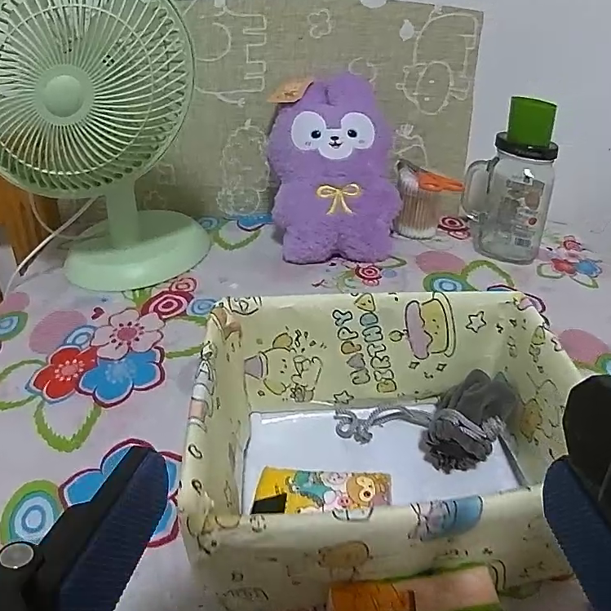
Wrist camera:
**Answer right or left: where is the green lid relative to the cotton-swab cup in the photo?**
Right

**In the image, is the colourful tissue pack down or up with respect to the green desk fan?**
Down

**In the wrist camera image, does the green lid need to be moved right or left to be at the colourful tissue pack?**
Left

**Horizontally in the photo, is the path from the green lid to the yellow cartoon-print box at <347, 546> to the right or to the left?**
Left

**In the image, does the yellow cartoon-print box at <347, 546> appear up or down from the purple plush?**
Down

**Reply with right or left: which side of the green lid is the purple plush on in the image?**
Left

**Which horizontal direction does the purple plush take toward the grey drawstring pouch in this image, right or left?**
Right

